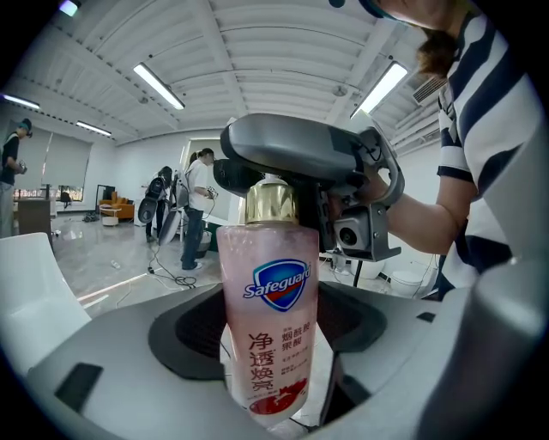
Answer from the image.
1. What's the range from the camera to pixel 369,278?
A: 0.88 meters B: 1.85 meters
B
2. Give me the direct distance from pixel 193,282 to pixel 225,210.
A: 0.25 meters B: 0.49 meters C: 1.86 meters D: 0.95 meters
C
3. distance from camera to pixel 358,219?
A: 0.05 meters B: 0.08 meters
B
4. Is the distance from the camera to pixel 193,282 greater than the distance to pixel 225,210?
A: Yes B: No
B
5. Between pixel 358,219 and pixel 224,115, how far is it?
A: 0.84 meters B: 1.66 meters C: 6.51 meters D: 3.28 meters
D
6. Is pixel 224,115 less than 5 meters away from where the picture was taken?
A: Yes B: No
A
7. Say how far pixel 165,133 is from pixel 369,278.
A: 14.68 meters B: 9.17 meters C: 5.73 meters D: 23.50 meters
C
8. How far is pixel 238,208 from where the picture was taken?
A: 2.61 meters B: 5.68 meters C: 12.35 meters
A
